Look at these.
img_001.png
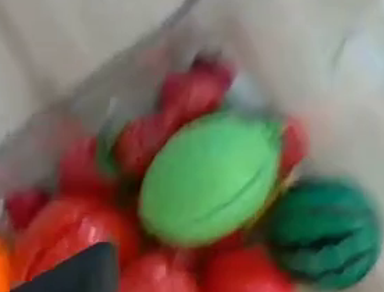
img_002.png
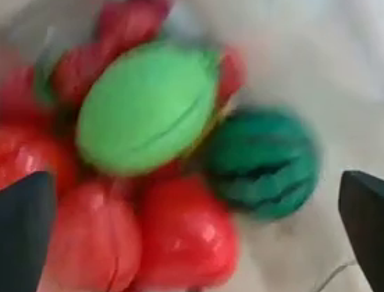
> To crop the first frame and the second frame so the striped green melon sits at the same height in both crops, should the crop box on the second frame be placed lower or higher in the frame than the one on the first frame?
higher
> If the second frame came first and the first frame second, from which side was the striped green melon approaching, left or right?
left
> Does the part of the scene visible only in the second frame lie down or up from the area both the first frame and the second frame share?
down
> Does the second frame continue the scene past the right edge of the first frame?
yes
